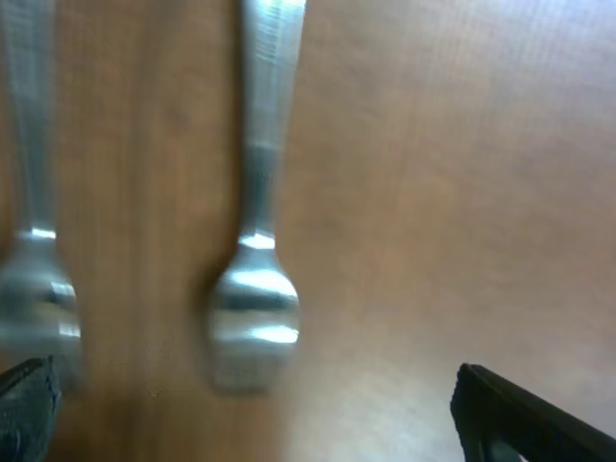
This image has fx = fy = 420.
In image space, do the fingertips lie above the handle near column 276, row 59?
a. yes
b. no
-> b.
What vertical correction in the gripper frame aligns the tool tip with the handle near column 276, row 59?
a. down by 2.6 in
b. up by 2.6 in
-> b.
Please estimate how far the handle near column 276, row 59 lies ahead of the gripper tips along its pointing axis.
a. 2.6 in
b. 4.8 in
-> a.
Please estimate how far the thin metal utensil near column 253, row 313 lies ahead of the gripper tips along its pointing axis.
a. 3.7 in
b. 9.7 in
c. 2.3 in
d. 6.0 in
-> c.
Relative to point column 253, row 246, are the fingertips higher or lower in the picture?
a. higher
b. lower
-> b.
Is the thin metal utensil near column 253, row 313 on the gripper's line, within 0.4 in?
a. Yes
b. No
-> b.
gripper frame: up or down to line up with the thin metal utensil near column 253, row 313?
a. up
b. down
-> b.
